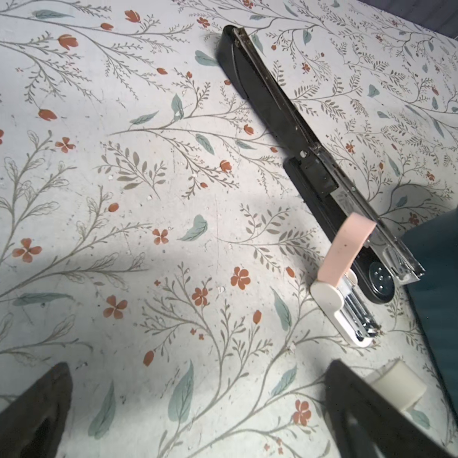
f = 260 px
The move that takes the tool tip to the long black stapler seen at 287,131, in its own frame, is 8.9 cm right, 5.5 cm up and 19.7 cm forward.
